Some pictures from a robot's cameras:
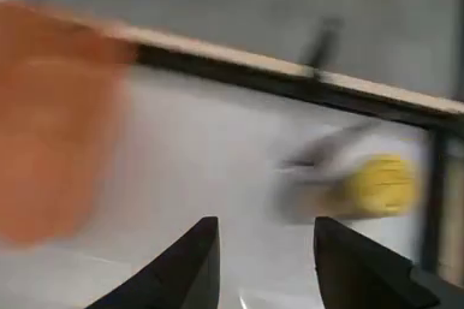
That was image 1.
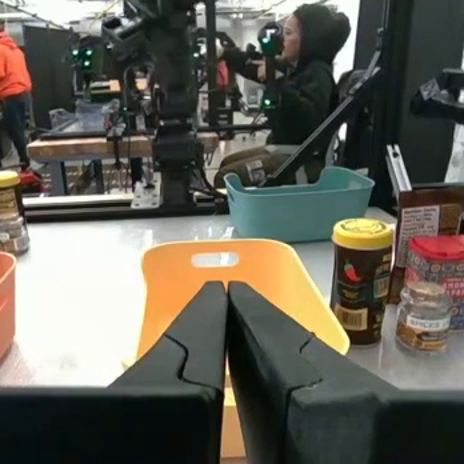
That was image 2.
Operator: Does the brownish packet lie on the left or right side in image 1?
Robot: Left.
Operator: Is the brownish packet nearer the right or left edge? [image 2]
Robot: Right.
